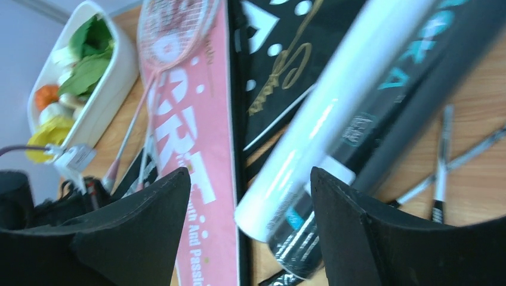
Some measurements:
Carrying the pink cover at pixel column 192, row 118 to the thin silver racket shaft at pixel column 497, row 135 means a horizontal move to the right in the frame.
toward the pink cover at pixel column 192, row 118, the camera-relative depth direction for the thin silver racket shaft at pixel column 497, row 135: farther
